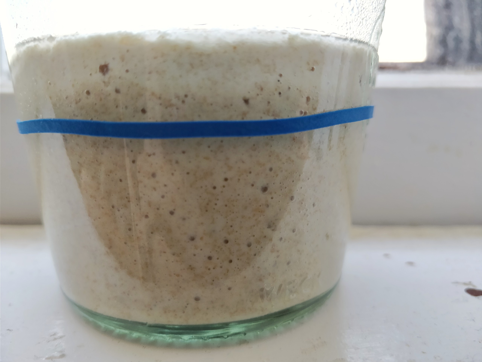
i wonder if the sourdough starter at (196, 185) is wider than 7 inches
no
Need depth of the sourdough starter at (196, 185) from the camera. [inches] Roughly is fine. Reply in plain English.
Estimated at 5 inches.
